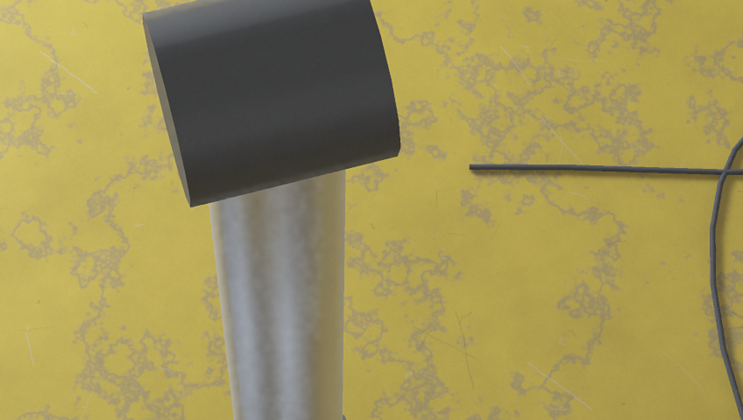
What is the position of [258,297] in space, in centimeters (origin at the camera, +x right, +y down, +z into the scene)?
(-4.2, 3.3, 101.3)

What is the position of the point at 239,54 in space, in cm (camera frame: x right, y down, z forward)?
(-4.2, -4.9, 85.6)

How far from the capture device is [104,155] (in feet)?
5.236

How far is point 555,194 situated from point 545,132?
0.133 feet

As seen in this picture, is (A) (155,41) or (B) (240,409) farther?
(B) (240,409)

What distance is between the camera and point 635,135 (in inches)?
63.06

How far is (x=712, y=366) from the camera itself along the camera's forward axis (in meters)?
1.544

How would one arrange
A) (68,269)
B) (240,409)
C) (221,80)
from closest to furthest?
(221,80), (240,409), (68,269)

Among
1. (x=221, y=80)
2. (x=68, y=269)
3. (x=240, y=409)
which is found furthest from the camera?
(x=68, y=269)

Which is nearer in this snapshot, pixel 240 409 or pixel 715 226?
pixel 240 409

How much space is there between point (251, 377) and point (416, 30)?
0.548 m

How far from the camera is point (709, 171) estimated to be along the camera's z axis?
158.9 centimetres

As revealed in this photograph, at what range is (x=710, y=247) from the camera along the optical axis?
1.570m

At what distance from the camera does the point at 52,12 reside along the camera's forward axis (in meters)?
1.634

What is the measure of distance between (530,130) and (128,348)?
27.1 cm

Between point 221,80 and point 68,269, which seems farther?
point 68,269

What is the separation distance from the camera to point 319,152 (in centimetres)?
87.0

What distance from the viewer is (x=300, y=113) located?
2.817 feet

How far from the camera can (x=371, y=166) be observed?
62.73 inches

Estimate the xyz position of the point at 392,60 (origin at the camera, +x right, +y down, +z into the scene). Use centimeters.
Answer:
(1.2, -9.0, 162.1)

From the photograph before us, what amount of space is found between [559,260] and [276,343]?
20.79 inches

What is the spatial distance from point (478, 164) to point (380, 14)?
4.52 inches

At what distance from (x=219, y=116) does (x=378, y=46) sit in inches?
2.17
